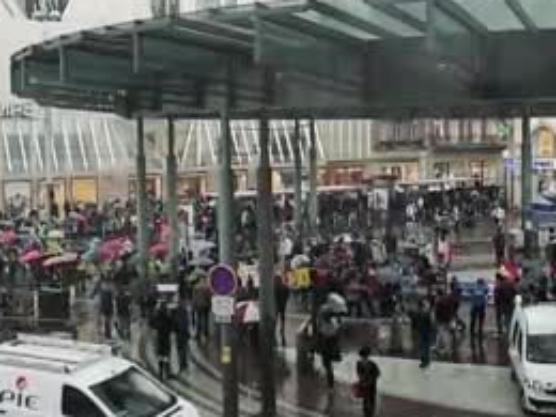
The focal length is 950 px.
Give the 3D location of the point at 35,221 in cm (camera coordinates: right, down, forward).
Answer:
(-1055, 55, 4121)

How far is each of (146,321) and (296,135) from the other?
12.1 meters

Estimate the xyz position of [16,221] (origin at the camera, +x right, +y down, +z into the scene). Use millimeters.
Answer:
(-11257, 542, 40739)

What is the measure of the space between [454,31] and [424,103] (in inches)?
130

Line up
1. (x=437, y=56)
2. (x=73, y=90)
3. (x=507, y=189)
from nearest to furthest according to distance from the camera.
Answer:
(x=437, y=56) < (x=73, y=90) < (x=507, y=189)

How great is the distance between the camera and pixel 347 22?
13.1m

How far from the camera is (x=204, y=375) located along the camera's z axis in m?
19.2

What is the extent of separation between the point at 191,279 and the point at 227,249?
155 inches

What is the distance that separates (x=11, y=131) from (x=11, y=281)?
25.0 metres

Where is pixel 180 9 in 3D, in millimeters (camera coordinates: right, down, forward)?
(-6233, -12743, 60284)

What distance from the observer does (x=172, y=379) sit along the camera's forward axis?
18.7m

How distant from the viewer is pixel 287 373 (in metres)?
19.2

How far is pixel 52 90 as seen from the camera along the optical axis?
2228 cm

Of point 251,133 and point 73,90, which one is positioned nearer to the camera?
point 73,90

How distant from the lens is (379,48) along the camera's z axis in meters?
16.0

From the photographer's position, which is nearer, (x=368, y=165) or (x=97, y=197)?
(x=97, y=197)

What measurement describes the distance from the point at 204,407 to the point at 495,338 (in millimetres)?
7813

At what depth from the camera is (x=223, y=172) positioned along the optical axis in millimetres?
17711

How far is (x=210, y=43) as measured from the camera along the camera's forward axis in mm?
15232

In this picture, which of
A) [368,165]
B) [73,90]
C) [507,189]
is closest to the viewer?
[73,90]

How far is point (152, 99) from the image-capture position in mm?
23259

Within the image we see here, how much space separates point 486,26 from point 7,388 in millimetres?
8638

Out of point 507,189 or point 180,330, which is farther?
point 507,189
